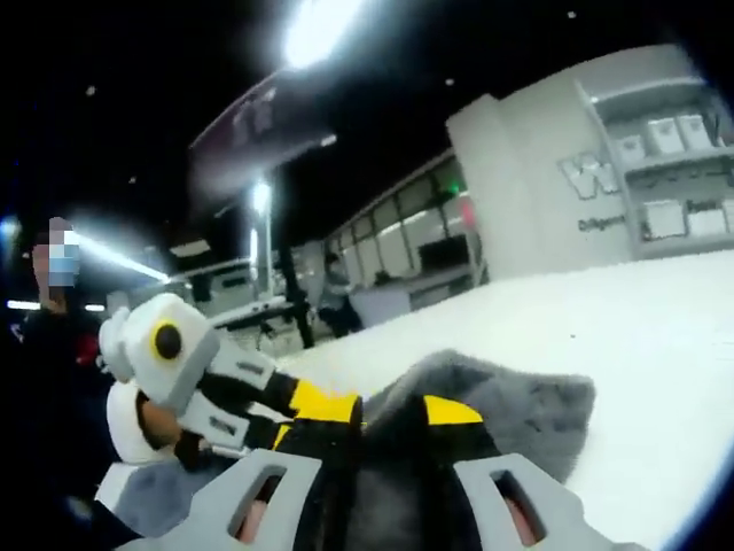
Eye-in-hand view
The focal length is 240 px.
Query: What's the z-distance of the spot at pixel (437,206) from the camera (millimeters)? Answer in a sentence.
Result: The spot at pixel (437,206) lies at roughly 3632 millimeters from the camera.
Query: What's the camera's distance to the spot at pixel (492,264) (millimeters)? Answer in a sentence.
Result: The spot at pixel (492,264) is at a depth of 2514 millimeters.
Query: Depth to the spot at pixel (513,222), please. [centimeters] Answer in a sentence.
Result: Looking through the camera, the spot at pixel (513,222) is about 221.8 centimeters away.
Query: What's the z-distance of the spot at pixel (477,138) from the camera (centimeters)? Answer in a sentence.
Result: The camera is separated from the spot at pixel (477,138) by 223.4 centimeters.
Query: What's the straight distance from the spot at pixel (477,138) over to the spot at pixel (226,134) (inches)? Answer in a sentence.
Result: From the spot at pixel (477,138) to the spot at pixel (226,134) it is 103.0 inches.
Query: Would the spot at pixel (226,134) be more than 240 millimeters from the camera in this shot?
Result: Yes.
